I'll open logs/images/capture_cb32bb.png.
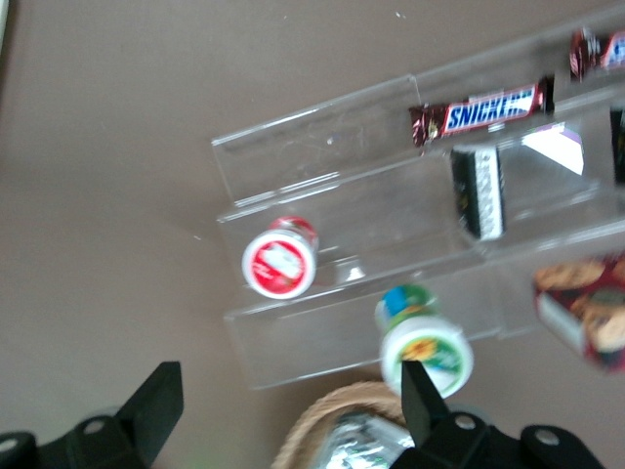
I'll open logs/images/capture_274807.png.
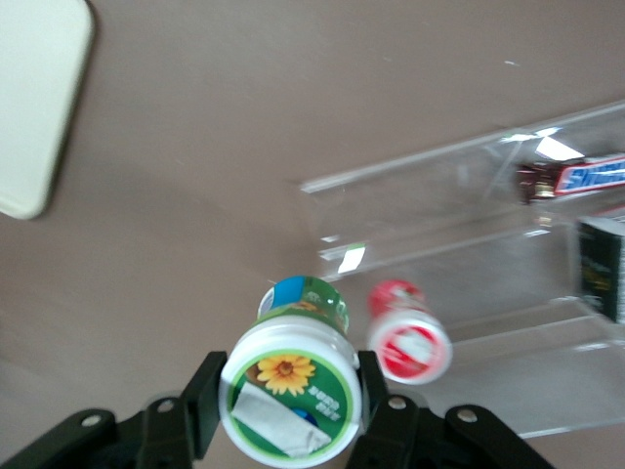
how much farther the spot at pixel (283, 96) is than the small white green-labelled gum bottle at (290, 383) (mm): 266
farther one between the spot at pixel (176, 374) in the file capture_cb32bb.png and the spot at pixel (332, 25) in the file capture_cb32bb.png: spot at pixel (332, 25) in the file capture_cb32bb.png
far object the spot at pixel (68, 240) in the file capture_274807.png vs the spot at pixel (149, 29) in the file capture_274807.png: spot at pixel (68, 240) in the file capture_274807.png
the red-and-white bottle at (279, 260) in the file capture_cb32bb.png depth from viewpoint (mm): 297
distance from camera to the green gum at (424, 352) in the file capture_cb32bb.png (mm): 242
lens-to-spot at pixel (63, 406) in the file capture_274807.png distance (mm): 523
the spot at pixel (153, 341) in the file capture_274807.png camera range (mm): 488
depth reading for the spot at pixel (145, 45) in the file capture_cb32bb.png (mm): 429
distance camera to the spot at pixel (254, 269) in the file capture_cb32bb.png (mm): 300
